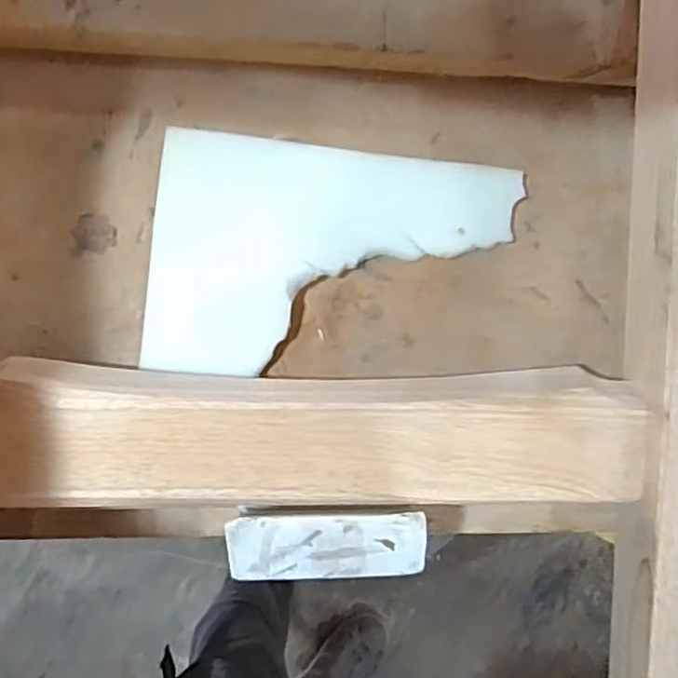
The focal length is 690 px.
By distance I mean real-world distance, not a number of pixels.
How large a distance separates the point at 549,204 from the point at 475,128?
77 mm

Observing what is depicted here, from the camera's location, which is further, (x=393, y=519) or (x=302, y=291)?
(x=302, y=291)

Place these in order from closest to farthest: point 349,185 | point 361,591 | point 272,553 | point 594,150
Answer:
point 272,553
point 349,185
point 594,150
point 361,591

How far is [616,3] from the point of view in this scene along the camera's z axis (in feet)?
1.57

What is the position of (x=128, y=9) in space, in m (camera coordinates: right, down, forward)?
(-0.139, -0.217, 0.453)

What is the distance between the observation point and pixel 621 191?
50.6 cm

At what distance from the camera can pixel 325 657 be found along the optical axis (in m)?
1.26

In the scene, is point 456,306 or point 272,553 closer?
point 272,553

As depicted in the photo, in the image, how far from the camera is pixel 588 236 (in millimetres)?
505

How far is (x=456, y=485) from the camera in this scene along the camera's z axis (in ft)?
1.43

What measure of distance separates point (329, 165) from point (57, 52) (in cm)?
19.7

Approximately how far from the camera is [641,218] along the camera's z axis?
0.47 meters

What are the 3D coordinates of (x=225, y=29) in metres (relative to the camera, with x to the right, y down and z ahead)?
(-0.076, -0.208, 0.462)

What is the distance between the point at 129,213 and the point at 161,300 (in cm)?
6.5

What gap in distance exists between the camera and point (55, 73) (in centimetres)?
46.5

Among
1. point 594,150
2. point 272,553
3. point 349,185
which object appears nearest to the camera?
point 272,553

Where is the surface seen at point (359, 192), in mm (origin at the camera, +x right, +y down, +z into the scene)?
(14, -100, 467)

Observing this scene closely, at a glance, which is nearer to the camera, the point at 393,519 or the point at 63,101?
the point at 393,519

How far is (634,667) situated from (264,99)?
464 millimetres

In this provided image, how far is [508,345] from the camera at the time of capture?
494 mm

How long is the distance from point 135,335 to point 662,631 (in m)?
0.39

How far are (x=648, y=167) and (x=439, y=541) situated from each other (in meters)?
0.98

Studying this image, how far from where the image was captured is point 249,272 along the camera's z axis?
46.0 centimetres
